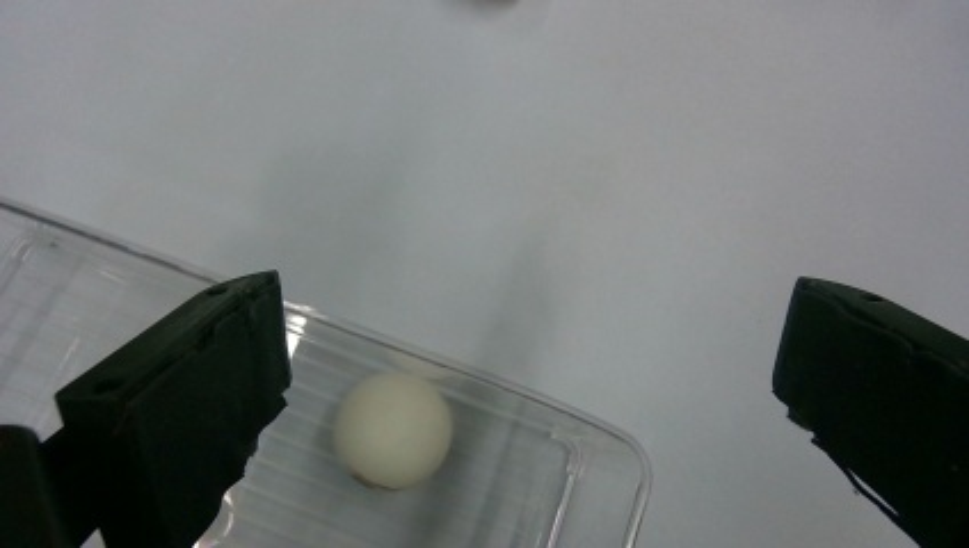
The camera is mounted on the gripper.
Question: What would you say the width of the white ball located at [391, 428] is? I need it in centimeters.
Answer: 3.9 cm

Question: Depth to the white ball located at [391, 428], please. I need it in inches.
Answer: 6.5 in

